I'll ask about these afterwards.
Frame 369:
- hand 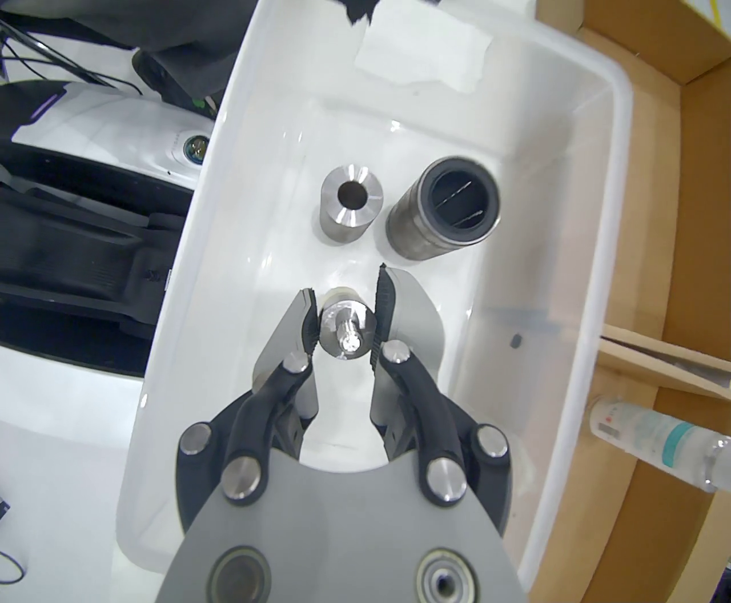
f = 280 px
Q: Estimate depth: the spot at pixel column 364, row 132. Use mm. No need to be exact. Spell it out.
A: Two hundred seventeen millimetres.
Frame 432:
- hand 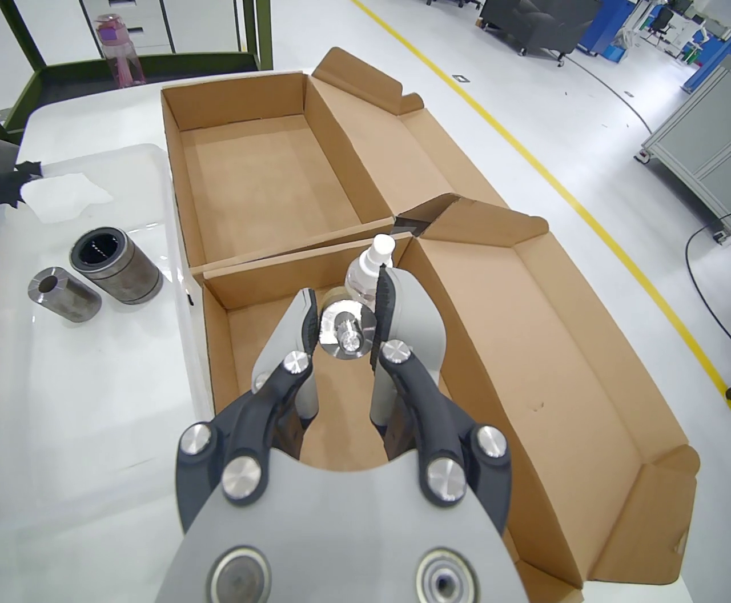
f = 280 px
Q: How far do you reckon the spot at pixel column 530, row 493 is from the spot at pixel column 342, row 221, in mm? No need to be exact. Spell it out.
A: Three hundred forty-nine millimetres.
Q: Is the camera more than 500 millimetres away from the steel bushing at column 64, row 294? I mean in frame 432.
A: No.
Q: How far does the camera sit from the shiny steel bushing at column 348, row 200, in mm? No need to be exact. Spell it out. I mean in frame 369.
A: One hundred seventy-three millimetres.
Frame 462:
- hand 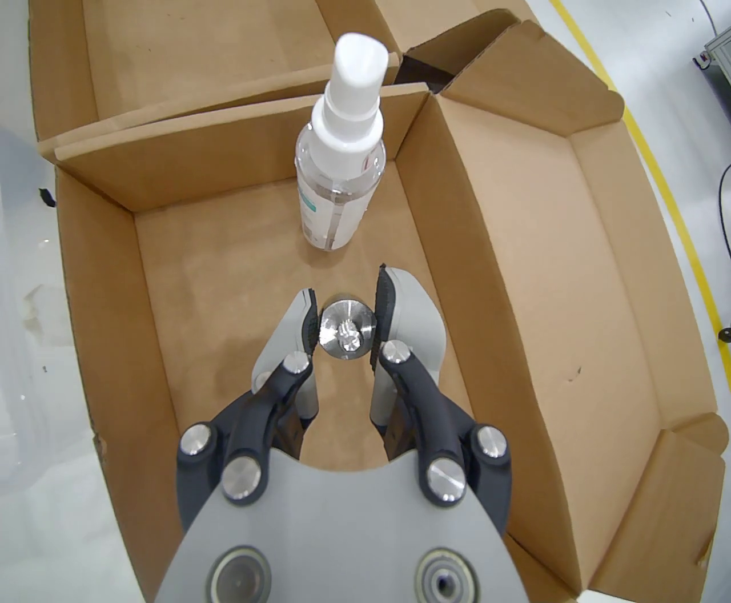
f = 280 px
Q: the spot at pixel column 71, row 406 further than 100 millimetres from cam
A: Yes.
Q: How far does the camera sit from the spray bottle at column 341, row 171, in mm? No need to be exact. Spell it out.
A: One hundred eight millimetres.
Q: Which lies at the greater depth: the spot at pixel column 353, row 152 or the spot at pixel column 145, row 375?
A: The spot at pixel column 145, row 375.
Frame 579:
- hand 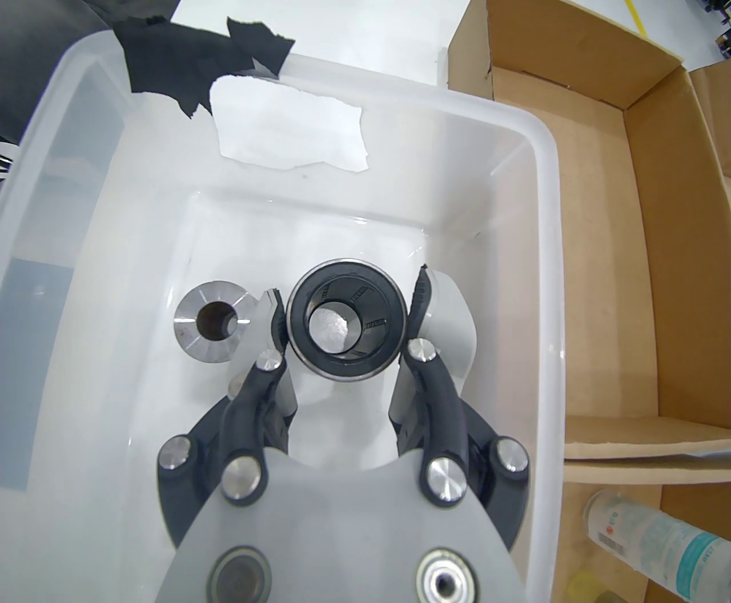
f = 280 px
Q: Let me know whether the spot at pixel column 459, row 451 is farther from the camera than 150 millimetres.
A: No.
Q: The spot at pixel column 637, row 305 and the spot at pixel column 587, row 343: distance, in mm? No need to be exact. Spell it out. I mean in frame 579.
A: Seventy millimetres.
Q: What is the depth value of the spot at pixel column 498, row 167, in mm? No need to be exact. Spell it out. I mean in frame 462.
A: One hundred seventy-eight millimetres.
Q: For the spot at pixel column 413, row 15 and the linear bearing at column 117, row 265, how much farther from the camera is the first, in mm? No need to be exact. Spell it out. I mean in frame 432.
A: Two thousand four hundred fifty-two millimetres.
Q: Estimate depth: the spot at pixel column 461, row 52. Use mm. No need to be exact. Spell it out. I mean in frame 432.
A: Two thousand three hundred fifty-six millimetres.
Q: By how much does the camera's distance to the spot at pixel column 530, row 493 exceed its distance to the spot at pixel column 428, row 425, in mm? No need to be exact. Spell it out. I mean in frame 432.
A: One hundred forty-two millimetres.
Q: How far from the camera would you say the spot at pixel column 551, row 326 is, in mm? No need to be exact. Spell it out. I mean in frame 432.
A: Three hundred thirty-eight millimetres.
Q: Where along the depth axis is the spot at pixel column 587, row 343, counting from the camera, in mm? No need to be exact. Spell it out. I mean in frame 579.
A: Two hundred six millimetres.
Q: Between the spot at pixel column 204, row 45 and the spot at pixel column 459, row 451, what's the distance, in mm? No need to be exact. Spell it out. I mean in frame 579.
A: One hundred fifty-six millimetres.
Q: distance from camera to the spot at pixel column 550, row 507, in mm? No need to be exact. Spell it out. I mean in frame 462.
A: One hundred fifty-six millimetres.
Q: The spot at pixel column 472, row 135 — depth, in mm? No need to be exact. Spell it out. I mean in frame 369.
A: Two hundred fifteen millimetres.
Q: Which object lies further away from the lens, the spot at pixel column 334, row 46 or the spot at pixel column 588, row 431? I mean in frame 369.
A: The spot at pixel column 588, row 431.
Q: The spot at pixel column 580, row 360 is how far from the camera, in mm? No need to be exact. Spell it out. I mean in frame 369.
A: One hundred thirty millimetres.
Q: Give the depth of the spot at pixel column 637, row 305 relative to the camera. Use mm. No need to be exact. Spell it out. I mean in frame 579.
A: Two hundred twenty millimetres.
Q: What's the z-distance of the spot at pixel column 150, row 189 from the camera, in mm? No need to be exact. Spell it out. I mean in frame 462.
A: One hundred seventy-five millimetres.
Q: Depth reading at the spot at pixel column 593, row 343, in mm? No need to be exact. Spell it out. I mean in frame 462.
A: One hundred ninety-six millimetres.
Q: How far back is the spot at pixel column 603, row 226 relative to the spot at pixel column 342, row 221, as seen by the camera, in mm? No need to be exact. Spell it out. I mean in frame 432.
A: One thousand one hundred eight millimetres.
